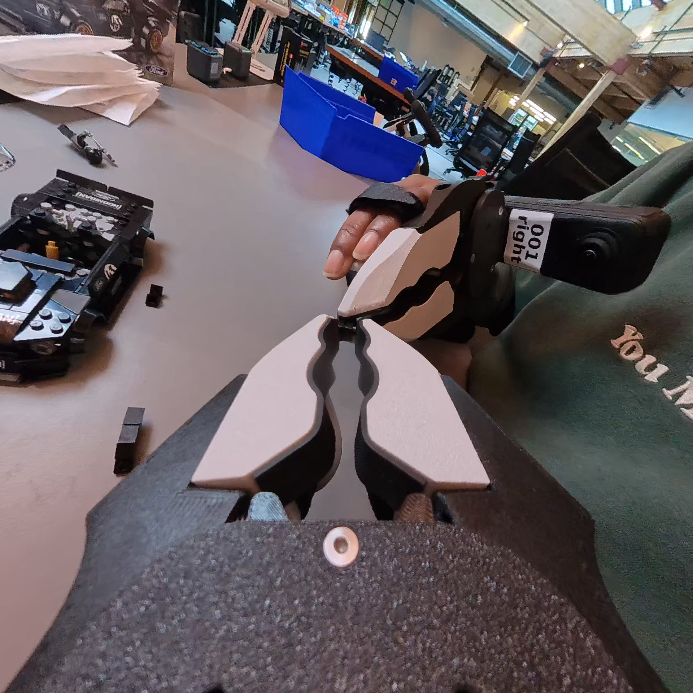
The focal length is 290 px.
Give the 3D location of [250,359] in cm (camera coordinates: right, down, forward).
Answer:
(-7.5, 1.0, 22.7)

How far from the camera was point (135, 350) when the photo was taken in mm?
193

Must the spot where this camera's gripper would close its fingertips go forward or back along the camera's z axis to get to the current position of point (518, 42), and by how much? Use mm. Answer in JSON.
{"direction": "forward", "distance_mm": 4737}

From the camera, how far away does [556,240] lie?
0.180 metres

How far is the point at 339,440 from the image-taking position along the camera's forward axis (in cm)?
21.5

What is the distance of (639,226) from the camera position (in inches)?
5.65

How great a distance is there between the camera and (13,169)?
0.245 meters

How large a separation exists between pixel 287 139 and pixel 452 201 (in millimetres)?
593

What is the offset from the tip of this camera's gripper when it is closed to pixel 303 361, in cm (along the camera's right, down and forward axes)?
(-1.3, 1.5, -4.5)

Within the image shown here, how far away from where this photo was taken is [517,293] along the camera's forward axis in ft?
1.185

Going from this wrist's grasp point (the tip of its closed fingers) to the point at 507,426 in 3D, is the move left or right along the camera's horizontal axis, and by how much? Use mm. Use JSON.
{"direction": "right", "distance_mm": 142}

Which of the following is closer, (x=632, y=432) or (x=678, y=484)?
(x=678, y=484)

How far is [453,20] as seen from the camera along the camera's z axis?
15.685 ft

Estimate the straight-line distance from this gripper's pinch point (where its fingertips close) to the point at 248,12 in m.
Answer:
1.185

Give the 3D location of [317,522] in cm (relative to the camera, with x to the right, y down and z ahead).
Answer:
(-0.5, 3.2, 5.2)

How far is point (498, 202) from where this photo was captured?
18.7 cm

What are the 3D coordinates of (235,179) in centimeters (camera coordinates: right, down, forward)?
(-15.2, -22.9, 39.8)

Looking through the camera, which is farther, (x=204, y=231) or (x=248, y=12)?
(x=248, y=12)

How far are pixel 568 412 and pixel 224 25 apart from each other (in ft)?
17.363

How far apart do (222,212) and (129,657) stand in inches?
14.69

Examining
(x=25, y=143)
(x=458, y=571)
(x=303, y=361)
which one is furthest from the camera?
(x=25, y=143)

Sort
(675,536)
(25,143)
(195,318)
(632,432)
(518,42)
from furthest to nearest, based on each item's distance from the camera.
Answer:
1. (518,42)
2. (25,143)
3. (195,318)
4. (632,432)
5. (675,536)

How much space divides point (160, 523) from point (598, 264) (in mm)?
223

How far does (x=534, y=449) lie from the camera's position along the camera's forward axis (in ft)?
0.726

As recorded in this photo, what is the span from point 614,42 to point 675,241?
745.9cm

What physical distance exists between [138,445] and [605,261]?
278 millimetres

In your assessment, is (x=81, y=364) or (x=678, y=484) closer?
(x=678, y=484)
